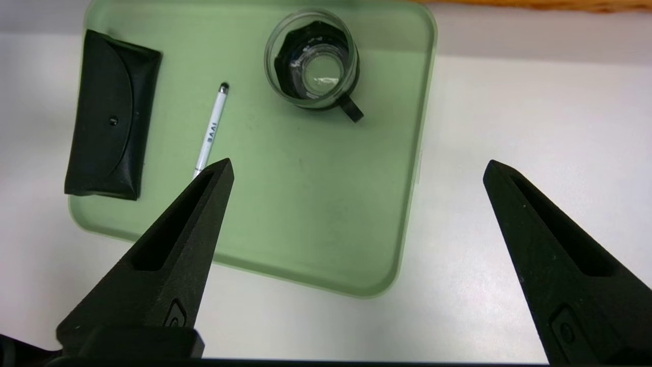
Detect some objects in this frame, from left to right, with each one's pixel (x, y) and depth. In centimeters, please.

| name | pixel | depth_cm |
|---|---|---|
| black leather pouch | [118, 78] | 33.3 |
| white stylus pen | [218, 107] | 33.6 |
| glass cup | [311, 57] | 30.2 |
| green tray | [321, 200] | 31.9 |

